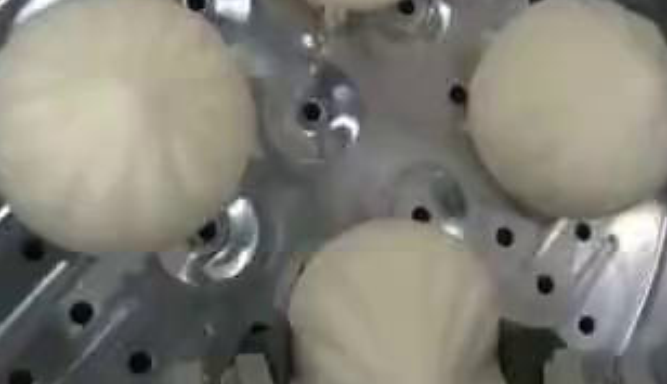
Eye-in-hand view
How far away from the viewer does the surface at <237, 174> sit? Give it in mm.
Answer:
196 mm
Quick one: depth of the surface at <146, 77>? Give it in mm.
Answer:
177 mm
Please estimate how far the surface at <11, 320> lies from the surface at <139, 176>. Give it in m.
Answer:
0.068 m
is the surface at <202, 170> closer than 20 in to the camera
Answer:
Yep
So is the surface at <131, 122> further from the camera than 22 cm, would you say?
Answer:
Nope
